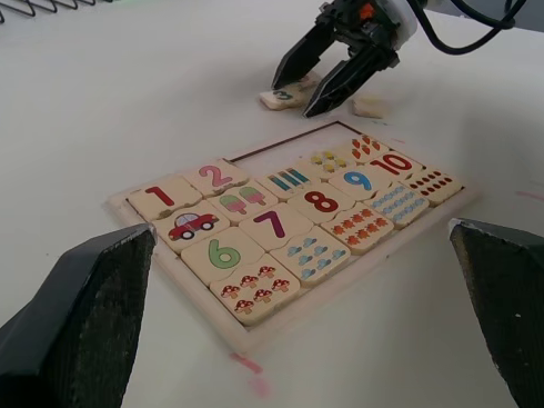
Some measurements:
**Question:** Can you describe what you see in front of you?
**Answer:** A wooden puzzle tray sits on a white table, filled with tiles showing colorful numbers and small pictures, with a gap along its far side. Another robot gripper reaches in from the top right near a loose tile, and a second loose piece lies close by. There are a few reddish marks on the table, and my own dark gripper fingers show at the left and right edges.

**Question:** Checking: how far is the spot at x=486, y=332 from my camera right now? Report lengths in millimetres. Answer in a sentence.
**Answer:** The spot at x=486, y=332 sits about 88 mm away.

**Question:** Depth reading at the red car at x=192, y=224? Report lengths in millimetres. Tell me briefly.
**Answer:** Approximately 232 mm.

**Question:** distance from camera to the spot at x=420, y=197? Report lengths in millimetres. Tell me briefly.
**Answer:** 272 mm.

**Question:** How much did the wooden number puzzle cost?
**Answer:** I can't tell the puzzle's price from this photo.

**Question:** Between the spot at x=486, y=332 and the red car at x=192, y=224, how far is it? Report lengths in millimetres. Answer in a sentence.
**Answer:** The distance is about 168 mm.

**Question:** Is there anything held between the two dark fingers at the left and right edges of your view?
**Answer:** No, those two fingers are open with nothing held between them.

